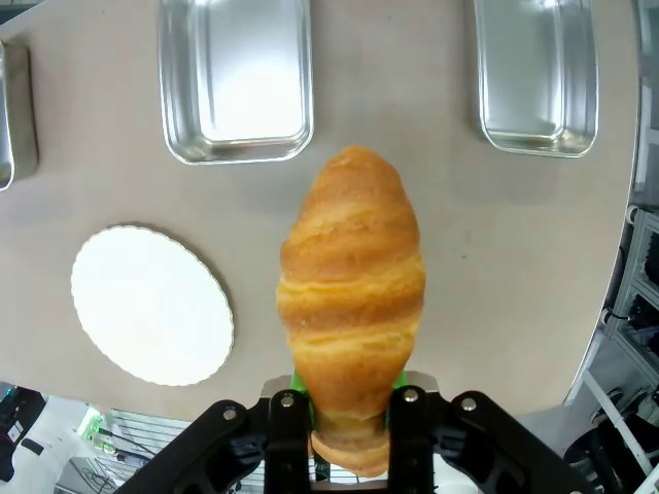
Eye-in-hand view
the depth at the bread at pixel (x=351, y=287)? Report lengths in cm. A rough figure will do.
~12 centimetres
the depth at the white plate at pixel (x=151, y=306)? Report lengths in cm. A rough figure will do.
~41 centimetres
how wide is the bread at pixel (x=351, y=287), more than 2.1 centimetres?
Yes
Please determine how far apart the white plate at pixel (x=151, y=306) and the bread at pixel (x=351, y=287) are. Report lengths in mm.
~369 millimetres
